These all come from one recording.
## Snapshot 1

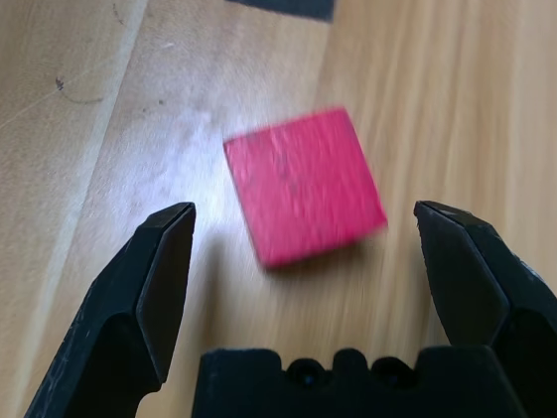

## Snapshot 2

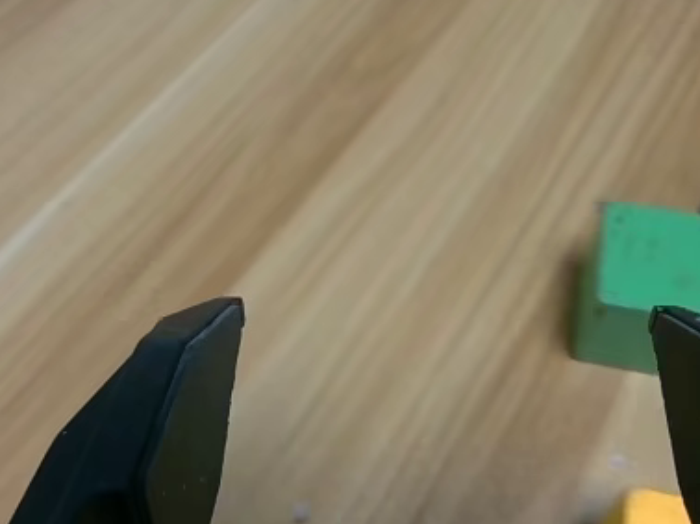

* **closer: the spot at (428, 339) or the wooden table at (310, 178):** spot at (428, 339)
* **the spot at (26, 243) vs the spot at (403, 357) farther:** spot at (26, 243)
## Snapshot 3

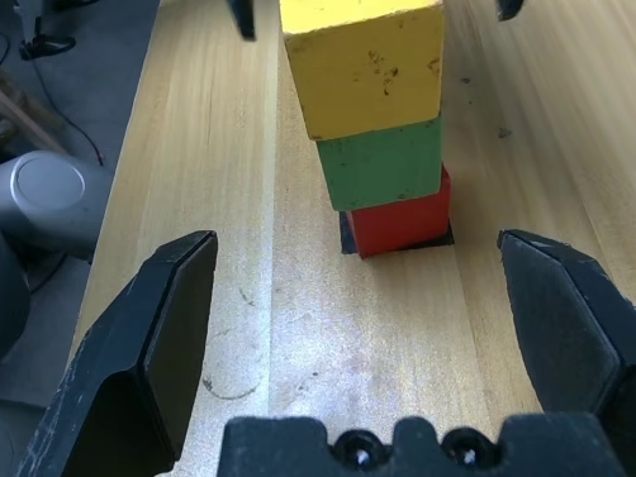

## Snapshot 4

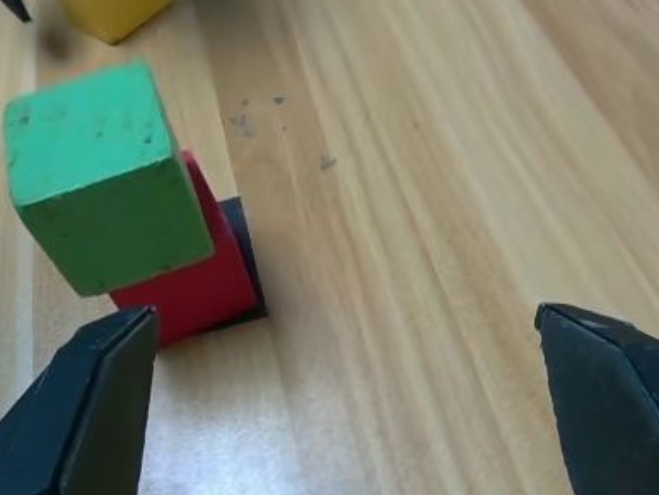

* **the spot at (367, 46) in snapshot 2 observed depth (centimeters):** 34
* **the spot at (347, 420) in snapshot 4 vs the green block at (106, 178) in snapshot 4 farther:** spot at (347, 420) in snapshot 4
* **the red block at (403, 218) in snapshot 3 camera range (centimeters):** 20
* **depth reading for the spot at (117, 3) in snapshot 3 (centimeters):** 203
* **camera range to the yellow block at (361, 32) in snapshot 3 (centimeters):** 13
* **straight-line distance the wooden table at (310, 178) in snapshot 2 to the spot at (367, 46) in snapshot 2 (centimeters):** 8
